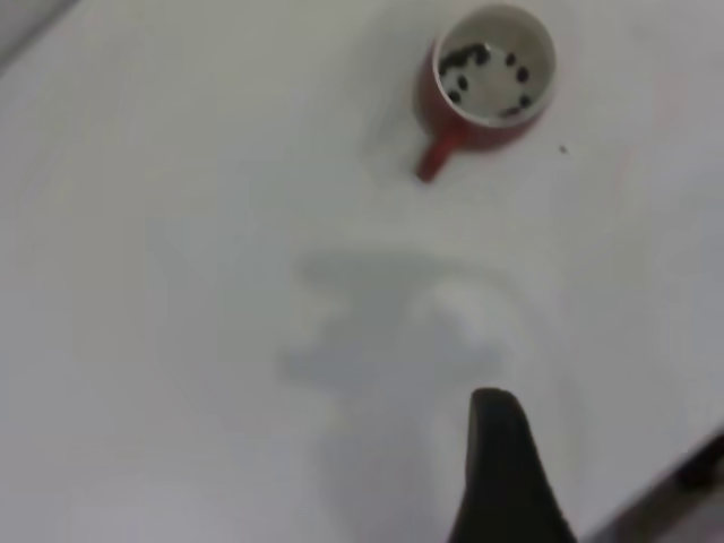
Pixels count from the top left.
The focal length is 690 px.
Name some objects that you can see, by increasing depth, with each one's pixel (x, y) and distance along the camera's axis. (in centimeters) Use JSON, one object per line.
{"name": "black bean", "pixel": [456, 59], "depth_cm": 50.5}
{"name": "black bean", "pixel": [481, 53], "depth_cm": 50.5}
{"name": "red mug", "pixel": [484, 82], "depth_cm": 50.6}

